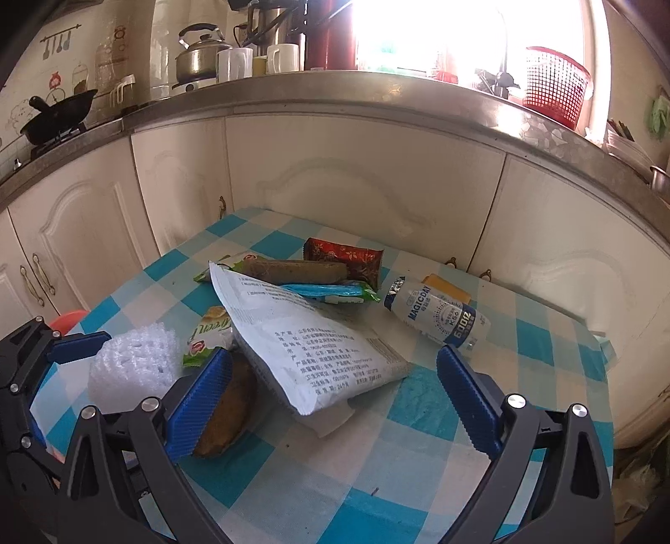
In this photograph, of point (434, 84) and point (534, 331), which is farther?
point (534, 331)

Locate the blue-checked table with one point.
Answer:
(419, 473)

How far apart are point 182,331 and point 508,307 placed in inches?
13.89

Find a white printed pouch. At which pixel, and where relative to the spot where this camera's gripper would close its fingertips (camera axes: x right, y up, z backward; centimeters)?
(310, 347), offset (-1.4, 0.3, 1.0)

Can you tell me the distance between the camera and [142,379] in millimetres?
91

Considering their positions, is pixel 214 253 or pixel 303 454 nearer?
pixel 303 454

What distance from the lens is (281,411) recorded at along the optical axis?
16.2 cm

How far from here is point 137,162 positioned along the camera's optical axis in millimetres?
497

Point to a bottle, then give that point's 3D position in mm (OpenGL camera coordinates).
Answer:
(436, 314), at (81, -30, -199)

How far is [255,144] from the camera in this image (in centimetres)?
33.9

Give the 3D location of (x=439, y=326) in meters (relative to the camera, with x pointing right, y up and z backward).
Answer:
(0.084, -0.040, -0.196)

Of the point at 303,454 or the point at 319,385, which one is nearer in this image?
the point at 319,385

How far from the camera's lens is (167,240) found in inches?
24.75

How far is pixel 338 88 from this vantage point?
228 mm

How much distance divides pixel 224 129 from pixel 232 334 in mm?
348

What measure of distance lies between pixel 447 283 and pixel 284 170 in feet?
0.88

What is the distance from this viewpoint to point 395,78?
0.20 metres

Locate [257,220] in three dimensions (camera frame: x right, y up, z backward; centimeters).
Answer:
(-12.0, 8.6, -37.2)

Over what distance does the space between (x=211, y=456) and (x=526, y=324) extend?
326mm

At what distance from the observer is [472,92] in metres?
0.17
